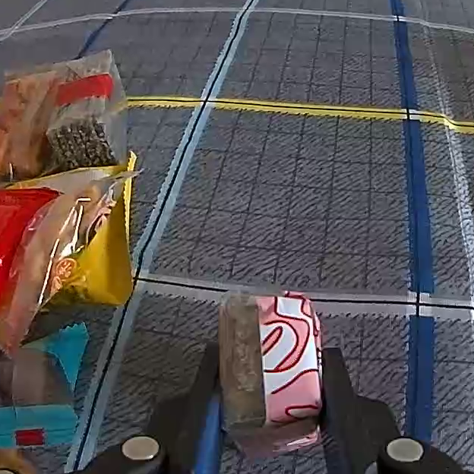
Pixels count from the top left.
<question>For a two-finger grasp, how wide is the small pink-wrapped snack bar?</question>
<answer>2.3 centimeters</answer>
